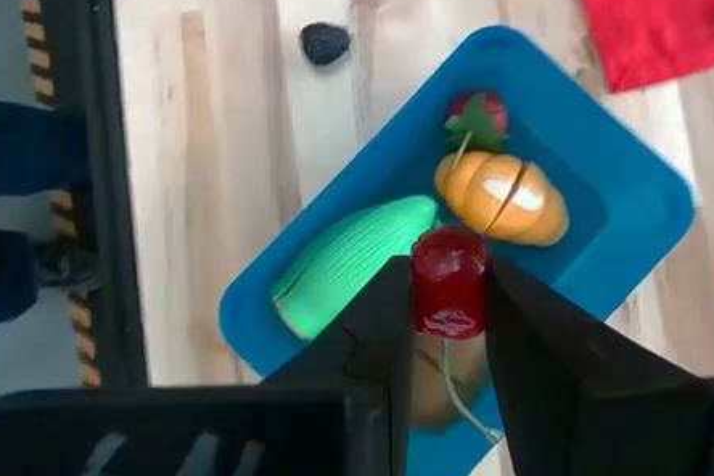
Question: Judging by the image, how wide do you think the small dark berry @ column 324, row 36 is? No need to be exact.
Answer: approximately 26 millimeters

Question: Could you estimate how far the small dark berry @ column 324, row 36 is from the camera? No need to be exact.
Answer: approximately 279 millimeters

